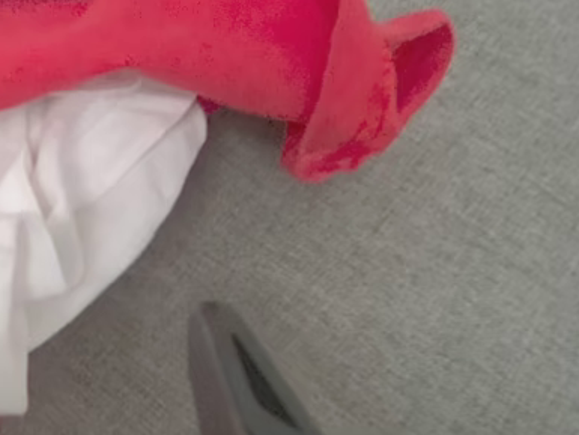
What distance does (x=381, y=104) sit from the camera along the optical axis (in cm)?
17.4

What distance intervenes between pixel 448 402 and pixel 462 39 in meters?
0.104

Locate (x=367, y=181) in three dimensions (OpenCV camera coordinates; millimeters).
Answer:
(19, -9, 216)

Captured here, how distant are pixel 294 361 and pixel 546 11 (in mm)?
135

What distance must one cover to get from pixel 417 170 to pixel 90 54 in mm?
107

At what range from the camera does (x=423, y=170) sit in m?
0.221

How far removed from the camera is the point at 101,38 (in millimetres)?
140

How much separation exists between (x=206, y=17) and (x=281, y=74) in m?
0.020

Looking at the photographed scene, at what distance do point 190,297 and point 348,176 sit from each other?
0.054 metres

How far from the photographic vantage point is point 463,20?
0.245 m

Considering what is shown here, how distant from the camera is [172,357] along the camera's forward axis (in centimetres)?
18.6

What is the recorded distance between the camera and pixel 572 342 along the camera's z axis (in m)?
0.210

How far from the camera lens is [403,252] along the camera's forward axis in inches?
8.27

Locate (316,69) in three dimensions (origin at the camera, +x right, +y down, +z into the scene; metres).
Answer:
(0.005, -0.029, 0.160)

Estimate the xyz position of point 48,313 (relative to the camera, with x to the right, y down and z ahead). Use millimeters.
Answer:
(-44, 19, 139)

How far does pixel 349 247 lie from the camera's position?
0.207 metres

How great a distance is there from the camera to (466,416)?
0.197m

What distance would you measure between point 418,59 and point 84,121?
8.4 centimetres
